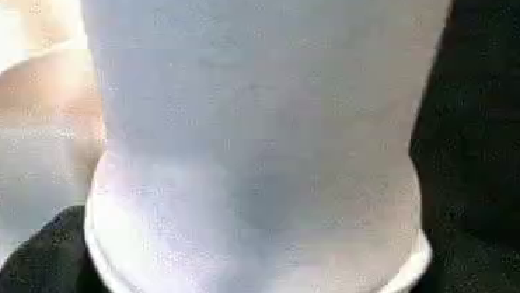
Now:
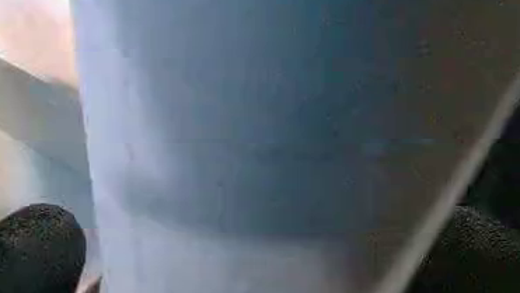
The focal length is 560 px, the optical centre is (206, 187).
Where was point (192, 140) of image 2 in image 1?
moved
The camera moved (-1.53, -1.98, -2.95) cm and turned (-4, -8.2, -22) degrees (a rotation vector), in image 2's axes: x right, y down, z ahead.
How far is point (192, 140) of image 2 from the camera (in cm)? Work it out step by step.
Match in image 1: it moved, so can't triangulate
Estimated depth ≈ 5.1 cm
